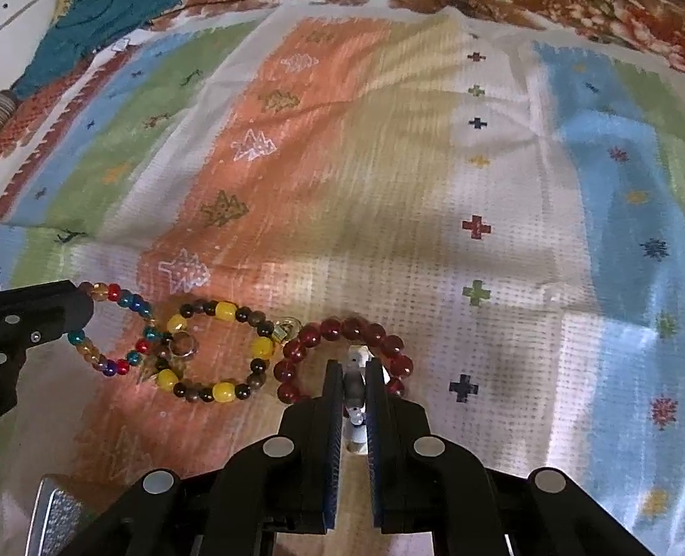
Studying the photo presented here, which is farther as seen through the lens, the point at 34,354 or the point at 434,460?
the point at 34,354

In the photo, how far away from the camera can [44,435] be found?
199 mm

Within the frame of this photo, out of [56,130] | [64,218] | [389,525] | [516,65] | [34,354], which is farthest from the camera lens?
[56,130]

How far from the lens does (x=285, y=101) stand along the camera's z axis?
0.34 metres

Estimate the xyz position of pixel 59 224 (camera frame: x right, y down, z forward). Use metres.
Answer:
(-0.280, -0.053, 0.304)

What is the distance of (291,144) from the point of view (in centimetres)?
31.3

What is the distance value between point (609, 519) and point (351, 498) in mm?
156

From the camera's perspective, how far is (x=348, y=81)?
35.1cm

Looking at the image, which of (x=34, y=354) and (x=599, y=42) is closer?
(x=34, y=354)

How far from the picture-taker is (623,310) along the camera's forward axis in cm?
19.9

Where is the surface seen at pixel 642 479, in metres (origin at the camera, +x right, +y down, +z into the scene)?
(0.175, 0.119, 0.152)

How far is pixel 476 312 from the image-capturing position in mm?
214

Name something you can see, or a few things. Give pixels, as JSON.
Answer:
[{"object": "red bead bracelet", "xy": [348, 332]}, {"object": "white-and-grey bead bracelet", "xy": [355, 392]}, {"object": "yellow-and-dark bead bracelet", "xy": [216, 351]}]

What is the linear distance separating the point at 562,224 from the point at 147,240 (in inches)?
12.15

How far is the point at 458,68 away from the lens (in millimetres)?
341

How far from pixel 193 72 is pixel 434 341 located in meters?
0.42

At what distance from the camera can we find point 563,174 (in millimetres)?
263

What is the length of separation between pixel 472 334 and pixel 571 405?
0.07 meters
